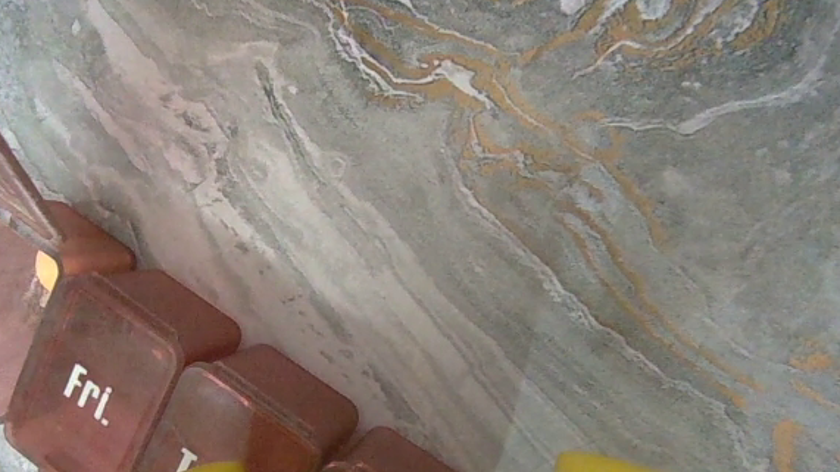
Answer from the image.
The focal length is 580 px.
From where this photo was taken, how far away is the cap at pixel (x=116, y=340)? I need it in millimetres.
That's 99 millimetres.
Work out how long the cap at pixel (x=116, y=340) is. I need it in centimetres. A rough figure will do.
It comes to about 4 centimetres.
